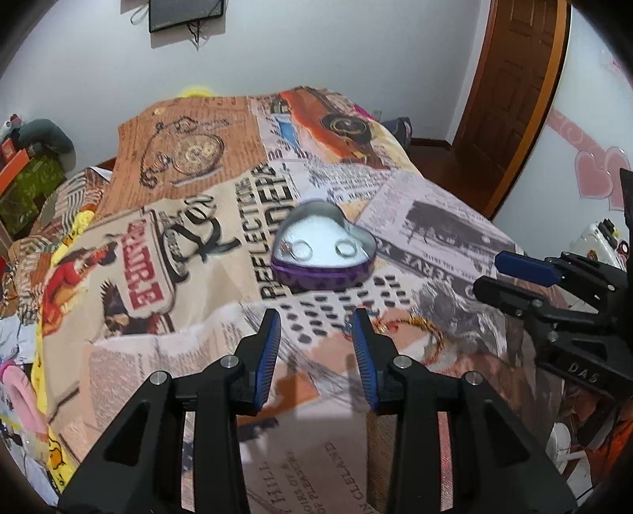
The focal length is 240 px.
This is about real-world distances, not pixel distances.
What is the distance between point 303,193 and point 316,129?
0.416 m

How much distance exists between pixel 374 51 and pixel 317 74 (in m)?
0.427

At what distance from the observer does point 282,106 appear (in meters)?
0.674

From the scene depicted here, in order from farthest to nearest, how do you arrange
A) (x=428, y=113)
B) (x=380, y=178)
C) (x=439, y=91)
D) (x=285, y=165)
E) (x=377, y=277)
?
(x=428, y=113) → (x=439, y=91) → (x=285, y=165) → (x=380, y=178) → (x=377, y=277)

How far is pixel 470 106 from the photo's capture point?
144.2 centimetres

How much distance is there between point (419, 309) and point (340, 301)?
77 mm

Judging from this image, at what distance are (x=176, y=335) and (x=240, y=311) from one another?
2.76 inches

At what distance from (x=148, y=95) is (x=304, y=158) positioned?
121.8 centimetres

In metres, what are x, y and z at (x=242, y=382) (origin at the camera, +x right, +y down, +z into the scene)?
(-0.025, 0.043, 0.070)

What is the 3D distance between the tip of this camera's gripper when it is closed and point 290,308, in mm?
80

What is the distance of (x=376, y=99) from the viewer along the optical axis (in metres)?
1.429

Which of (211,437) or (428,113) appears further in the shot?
(428,113)

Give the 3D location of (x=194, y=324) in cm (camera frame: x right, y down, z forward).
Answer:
(-11.2, 6.4, 19.5)

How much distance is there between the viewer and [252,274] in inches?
8.87

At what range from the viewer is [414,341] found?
0.620ft

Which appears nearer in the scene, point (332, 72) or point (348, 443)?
point (348, 443)

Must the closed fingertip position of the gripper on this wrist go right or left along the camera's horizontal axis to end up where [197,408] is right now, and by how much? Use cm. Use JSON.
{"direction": "left", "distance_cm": 3.4}

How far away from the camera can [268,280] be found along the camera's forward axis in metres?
0.226

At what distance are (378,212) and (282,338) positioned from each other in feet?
0.672

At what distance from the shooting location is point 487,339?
0.171m

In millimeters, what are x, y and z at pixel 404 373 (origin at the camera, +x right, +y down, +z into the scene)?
(29, 39, 70)

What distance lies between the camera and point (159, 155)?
44.0 cm

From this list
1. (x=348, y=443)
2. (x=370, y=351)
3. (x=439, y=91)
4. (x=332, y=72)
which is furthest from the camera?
(x=439, y=91)

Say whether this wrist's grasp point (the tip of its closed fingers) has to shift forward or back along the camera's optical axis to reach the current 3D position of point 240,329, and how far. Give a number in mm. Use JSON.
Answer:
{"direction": "forward", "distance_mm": 52}

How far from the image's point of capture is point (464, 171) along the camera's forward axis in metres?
1.683

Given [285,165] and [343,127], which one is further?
[343,127]

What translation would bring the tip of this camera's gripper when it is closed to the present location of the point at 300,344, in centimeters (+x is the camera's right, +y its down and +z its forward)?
(-1.3, 3.6, 5.1)
